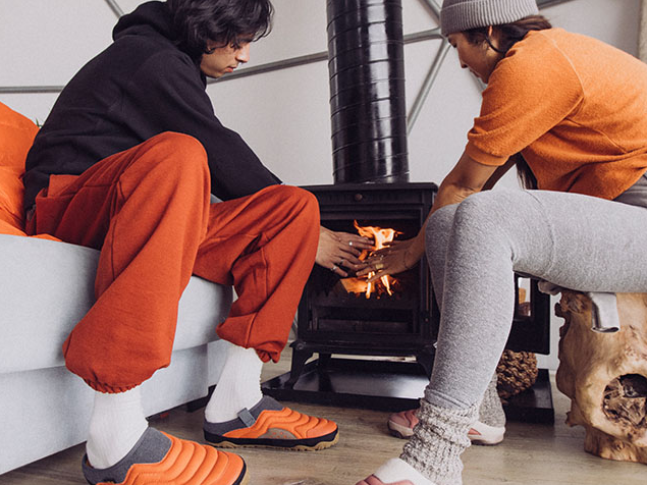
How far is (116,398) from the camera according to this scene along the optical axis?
43.5 inches

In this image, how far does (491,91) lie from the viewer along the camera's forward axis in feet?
3.90

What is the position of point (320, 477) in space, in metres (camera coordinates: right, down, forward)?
(0.00, 0.51, 1.26)

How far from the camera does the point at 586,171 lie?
1300 mm

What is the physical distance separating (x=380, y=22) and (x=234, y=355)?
1.59 metres

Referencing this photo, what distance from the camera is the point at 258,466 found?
1.35 meters

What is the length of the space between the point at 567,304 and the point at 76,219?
1169 millimetres

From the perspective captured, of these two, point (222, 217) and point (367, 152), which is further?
point (367, 152)

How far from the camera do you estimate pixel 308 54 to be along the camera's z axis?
315 centimetres

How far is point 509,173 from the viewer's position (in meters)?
2.60

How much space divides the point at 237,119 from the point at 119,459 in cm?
252

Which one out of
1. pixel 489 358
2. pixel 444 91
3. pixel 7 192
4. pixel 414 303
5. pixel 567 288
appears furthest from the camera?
pixel 444 91

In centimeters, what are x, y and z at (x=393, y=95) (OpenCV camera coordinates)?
(30, -62, 240)

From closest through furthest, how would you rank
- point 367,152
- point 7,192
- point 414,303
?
point 7,192 < point 414,303 < point 367,152

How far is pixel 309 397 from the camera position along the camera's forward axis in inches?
75.4

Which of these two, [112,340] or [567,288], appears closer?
[112,340]

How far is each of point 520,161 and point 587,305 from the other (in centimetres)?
44

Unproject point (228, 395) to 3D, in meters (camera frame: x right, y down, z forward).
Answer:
(-0.24, 0.39, 1.49)

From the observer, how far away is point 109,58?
1488 mm

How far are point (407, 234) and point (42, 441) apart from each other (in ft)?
3.95

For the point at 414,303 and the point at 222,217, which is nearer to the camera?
the point at 222,217

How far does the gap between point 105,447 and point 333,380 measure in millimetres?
1057

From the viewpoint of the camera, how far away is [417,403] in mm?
1750
